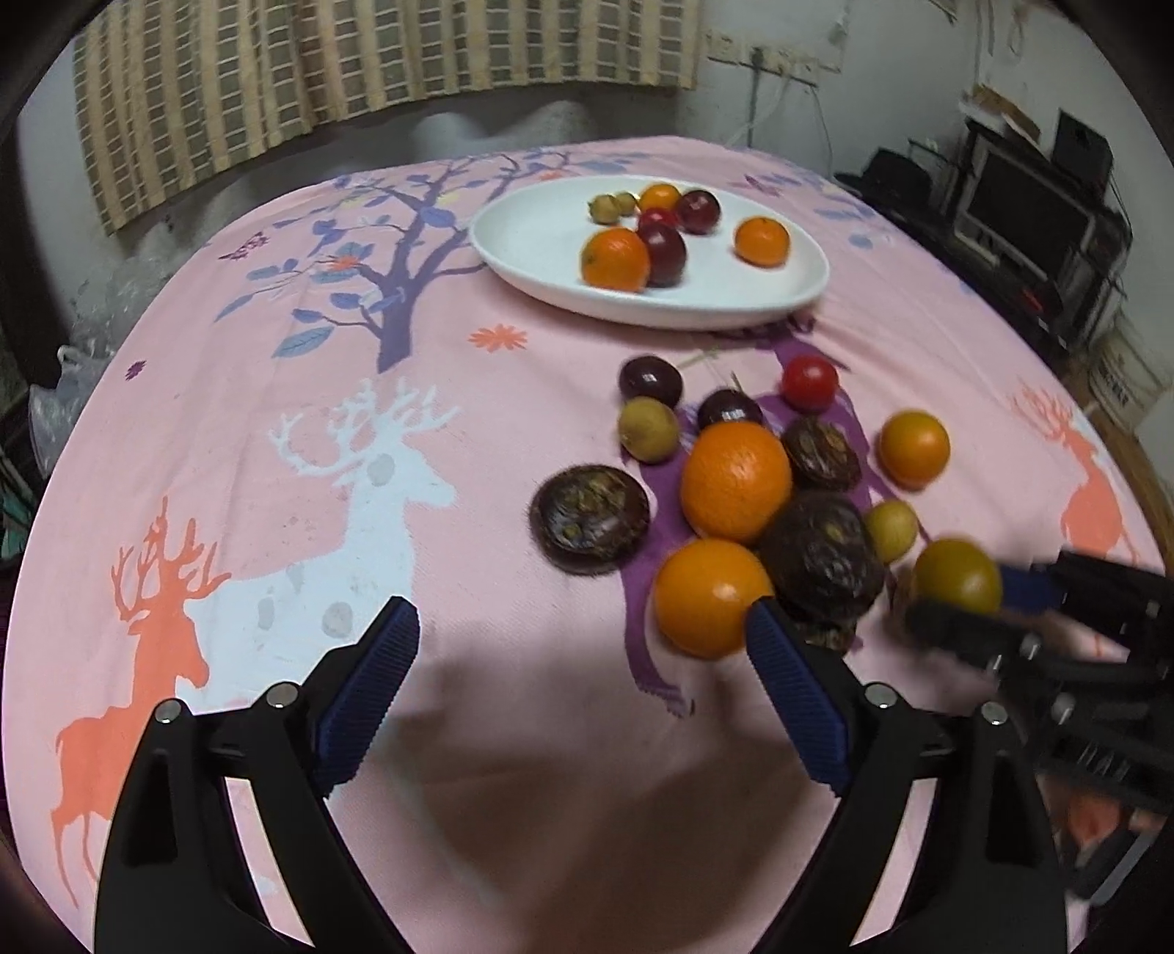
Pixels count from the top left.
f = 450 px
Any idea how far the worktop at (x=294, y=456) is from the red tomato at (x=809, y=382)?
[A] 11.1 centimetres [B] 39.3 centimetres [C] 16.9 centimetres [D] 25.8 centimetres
[D]
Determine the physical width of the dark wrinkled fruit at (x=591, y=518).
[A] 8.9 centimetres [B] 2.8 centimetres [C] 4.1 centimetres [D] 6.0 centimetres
[C]
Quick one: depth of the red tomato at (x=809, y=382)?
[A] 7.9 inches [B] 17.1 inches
[A]
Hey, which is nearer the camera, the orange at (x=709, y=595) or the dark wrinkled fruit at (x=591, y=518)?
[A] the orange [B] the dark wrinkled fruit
[A]
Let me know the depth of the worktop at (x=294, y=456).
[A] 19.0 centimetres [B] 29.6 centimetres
[A]
